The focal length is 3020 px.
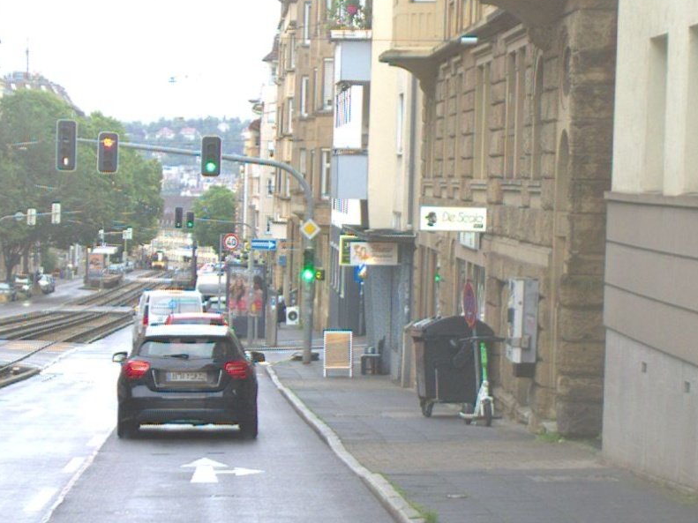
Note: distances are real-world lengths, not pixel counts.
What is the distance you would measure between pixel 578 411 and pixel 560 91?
486cm

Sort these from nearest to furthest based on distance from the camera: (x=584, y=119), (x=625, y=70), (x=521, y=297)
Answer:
(x=625, y=70), (x=584, y=119), (x=521, y=297)

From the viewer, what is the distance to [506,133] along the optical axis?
48.9 m

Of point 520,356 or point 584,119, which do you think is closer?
point 584,119

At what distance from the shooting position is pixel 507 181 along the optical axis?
47369 mm

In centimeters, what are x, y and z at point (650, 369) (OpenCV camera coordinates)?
(286, 103, 2880)

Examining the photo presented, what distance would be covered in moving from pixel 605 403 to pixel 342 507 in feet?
34.7

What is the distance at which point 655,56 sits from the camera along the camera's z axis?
29398 millimetres

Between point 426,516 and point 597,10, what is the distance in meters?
13.7

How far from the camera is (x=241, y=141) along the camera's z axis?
78.3m

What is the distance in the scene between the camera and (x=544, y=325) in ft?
122

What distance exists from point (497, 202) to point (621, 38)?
15060 millimetres

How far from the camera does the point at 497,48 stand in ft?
164

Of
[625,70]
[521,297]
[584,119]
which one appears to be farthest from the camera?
[521,297]

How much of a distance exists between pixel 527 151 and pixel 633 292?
14.2 m

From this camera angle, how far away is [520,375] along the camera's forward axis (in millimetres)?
43641

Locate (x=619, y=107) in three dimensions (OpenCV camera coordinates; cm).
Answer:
(307, -174, 3465)

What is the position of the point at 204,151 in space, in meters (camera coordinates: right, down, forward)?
(-3.76, -2.86, 78.62)

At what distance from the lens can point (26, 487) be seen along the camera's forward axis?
26.7 metres

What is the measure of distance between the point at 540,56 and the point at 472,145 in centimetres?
1258

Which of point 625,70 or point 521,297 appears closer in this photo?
point 625,70

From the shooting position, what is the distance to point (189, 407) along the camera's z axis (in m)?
37.1
